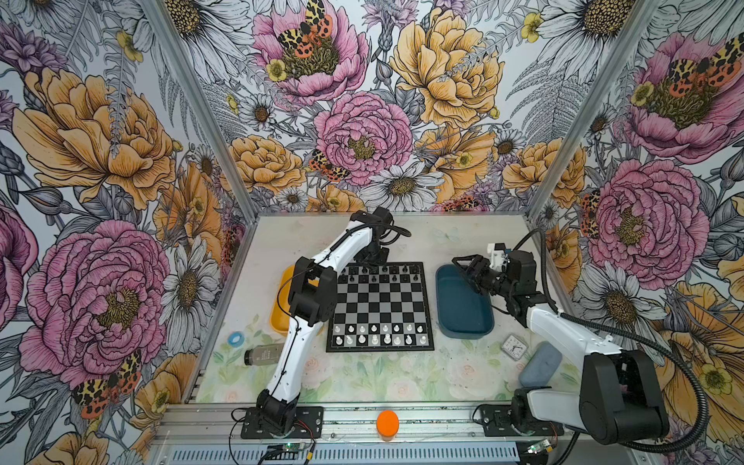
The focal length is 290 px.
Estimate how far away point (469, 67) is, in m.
0.849
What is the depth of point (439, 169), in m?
1.115
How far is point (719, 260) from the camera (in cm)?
58.9
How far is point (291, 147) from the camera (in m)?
1.035
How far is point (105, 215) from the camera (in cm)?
60.5
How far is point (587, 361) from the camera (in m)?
0.446
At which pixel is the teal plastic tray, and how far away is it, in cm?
(464, 311), 93.2 cm
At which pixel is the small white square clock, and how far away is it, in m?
(513, 346), 0.863 m
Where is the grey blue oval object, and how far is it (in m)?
(540, 367), 0.812 m
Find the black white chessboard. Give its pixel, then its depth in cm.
(378, 306), 94.7 cm
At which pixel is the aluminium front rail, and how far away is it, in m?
(198, 423), 0.769 m
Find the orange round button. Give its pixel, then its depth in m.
(387, 422), 0.670 m
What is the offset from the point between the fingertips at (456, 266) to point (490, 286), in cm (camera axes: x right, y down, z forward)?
6.0, 4.3, -10.9
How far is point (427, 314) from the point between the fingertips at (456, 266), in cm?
18.4
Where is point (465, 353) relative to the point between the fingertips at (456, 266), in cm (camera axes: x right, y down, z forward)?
2.6, 25.7, 0.0
